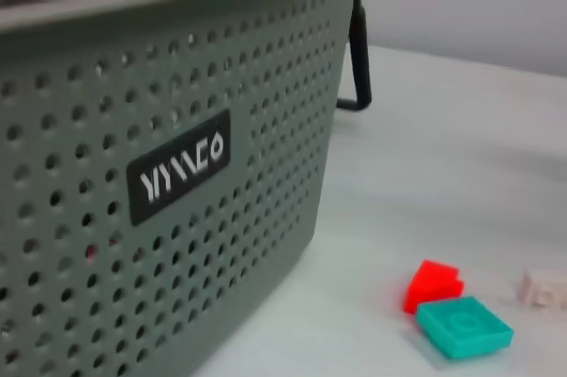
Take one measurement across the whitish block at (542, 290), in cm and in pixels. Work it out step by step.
Physical size ≈ 2.0 cm
Edge pixels: (541, 308), (544, 271)
Size in pixels = √((544 - 541)² + (308 - 271)²) = 37 px
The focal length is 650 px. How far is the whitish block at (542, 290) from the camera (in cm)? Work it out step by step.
Distance = focal length × physical size / size in pixels = 650 × 2.0 / 37 = 35.1 cm
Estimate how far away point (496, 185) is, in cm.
48.6
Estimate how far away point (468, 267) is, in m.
0.379
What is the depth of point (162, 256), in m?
0.224
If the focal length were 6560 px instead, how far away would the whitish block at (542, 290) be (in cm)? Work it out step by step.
Distance = focal length × physical size / size in pixels = 6560 × 2.0 / 37 = 354.6 cm
